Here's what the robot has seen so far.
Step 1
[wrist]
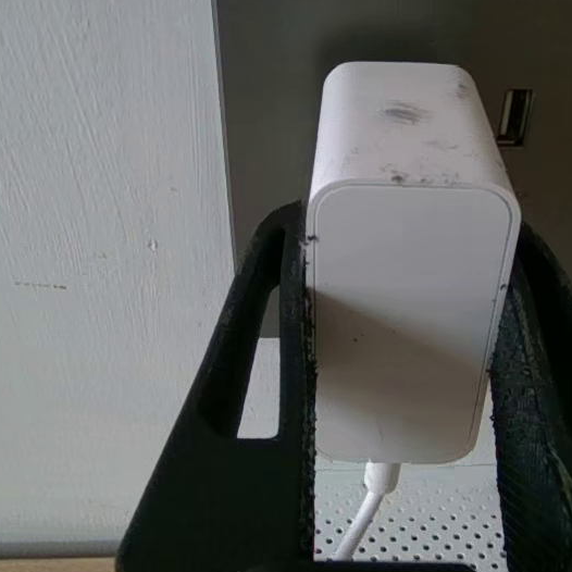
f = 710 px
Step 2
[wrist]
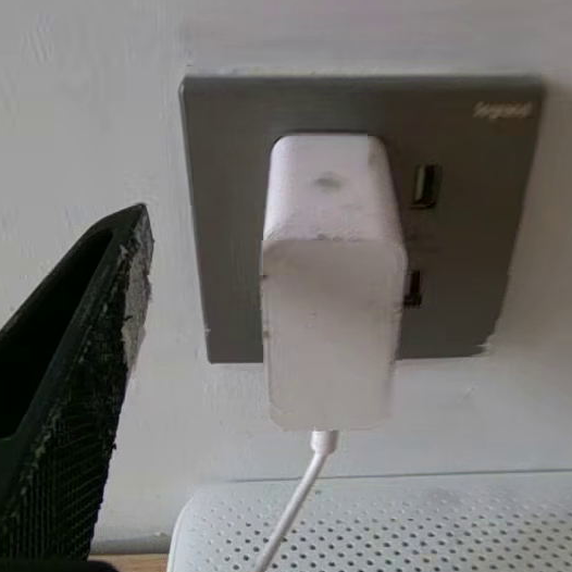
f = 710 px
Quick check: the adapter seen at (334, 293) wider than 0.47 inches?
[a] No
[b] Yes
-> [b]
